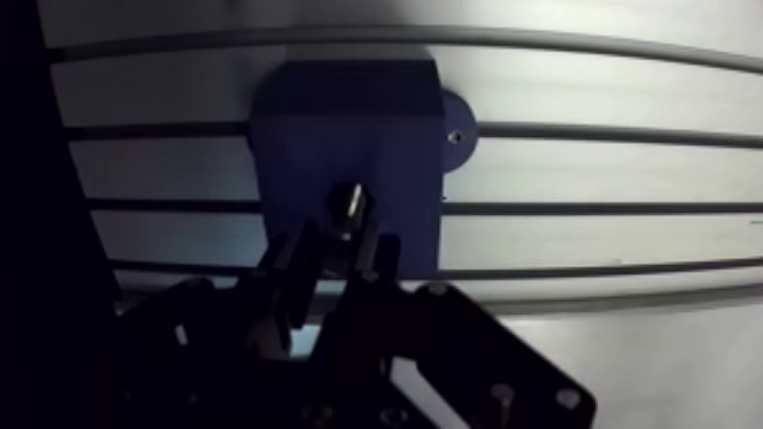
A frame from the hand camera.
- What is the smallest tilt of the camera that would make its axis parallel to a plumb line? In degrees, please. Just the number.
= 34
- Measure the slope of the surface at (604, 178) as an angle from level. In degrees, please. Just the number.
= 0
